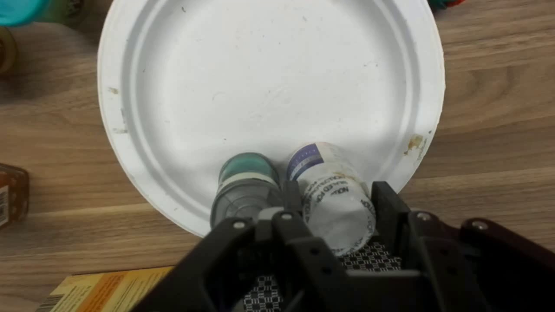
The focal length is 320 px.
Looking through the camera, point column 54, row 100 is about 22.8cm away.
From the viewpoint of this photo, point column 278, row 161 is 23.8cm away.
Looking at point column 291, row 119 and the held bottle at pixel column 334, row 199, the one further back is point column 291, row 119.
